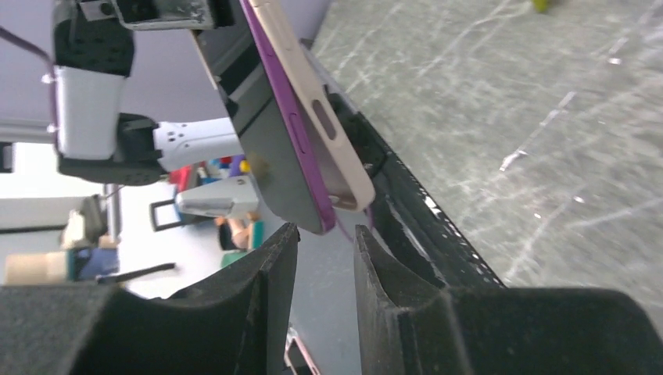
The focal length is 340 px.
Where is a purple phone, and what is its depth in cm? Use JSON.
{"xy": [242, 62], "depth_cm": 14.9}
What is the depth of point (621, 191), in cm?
33.1
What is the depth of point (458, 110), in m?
0.471
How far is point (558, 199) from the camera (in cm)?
37.4
